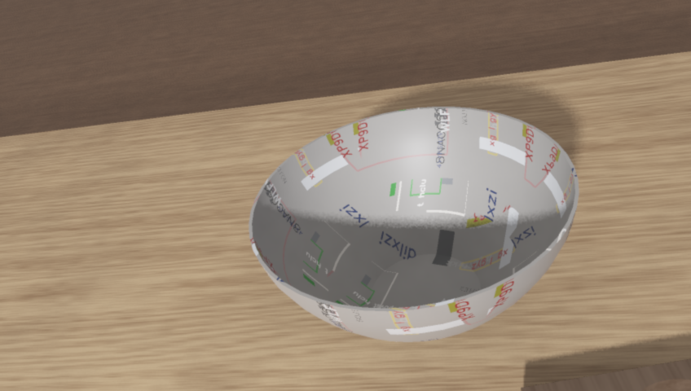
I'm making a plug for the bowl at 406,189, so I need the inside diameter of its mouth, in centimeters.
14
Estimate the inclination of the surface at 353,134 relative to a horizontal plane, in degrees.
80
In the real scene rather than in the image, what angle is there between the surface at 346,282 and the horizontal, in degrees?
46
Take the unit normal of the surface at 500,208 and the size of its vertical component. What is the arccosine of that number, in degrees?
50
